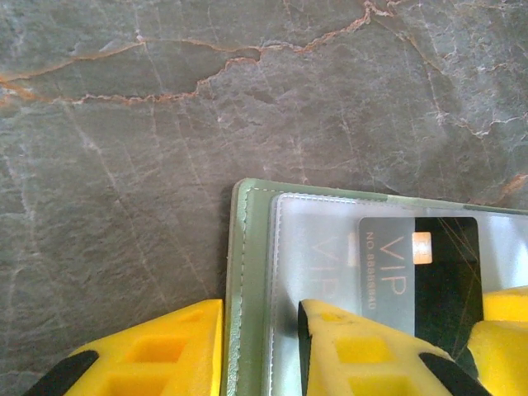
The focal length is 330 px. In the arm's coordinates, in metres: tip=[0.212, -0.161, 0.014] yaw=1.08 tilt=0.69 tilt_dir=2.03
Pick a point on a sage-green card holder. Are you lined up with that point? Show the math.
Sage-green card holder: pixel (277, 218)
Going straight down, the gripper lands at: (263, 318)
Gap right in the picture ≈ 0.005 m
Gap up in the picture ≈ 0.029 m
Picture right, in the arm's axes = (cos(yaw), sin(yaw)) = (cos(1.08), sin(1.08)) = (0.471, 0.882)
Picture up, in the arm's axes = (-sin(yaw), cos(yaw)) = (-0.882, 0.471)
Move = gap right · picture right + gap up · picture up = 0.005 · (0.471, 0.882) + 0.029 · (-0.882, 0.471) = (-0.023, 0.018) m
New position = tip + move = (0.212, -0.161) + (-0.023, 0.018) = (0.189, -0.143) m
Distance to move = √((-0.023)² + 0.018²) = 0.029 m
Lined up (within 0.02 m)? 0.029 ≥ 0.02, so no
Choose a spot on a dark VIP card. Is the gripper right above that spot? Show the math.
Dark VIP card: pixel (421, 261)
Going straight down, the gripper lands at: (263, 318)
Gap right in the picture ≈ 0.060 m
Gap up in the picture ≈ 0.014 m
Picture right, in the arm's axes = (cos(yaw), sin(yaw)) = (cos(1.08), sin(1.08)) = (0.471, 0.882)
Picture up, in the arm's axes = (-sin(yaw), cos(yaw)) = (-0.882, 0.471)
Move = gap right · picture right + gap up · picture up = 0.060 · (0.471, 0.882) + 0.014 · (-0.882, 0.471) = (0.016, 0.060) m
New position = tip + move = (0.212, -0.161) + (0.016, 0.060) = (0.228, -0.101) m
Distance to move = √(0.016² + 0.060²) = 0.062 m
Lined up (within 0.02 m)? 0.062 ≥ 0.02, so no
